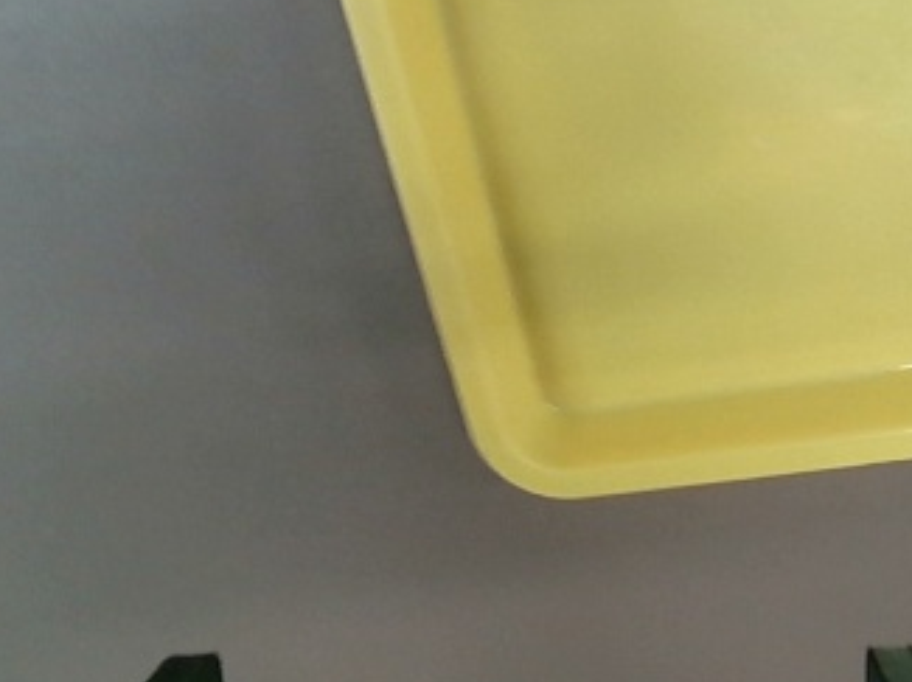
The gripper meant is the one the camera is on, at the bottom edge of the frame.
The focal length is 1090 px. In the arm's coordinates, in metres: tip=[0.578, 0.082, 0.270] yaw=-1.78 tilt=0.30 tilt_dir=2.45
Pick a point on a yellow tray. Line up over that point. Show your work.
Yellow tray: pixel (876, 85)
Where the gripper would land: (684, 165)
Gap right in the picture ≈ 0.070 m
Gap up in the picture ≈ 0.031 m
Picture right, in the arm's axes = (cos(yaw), sin(yaw)) = (cos(-1.78), sin(-1.78)) = (-0.208, -0.978)
Picture up, in the arm's axes = (-sin(yaw), cos(yaw)) = (0.978, -0.208)
Move = gap right * picture right + gap up * picture up = 0.070 * (-0.208, -0.978) + 0.031 * (0.978, -0.208) = (0.016, -0.075) m
Target = tip + move = (0.578, 0.082) + (0.016, -0.075) = (0.594, 0.007) m
Distance to move = sqrt(0.016^2 + (-0.075)^2) = 0.077 m
Already lined up (within 0.02 m)? 0.077 >= 0.02, so no
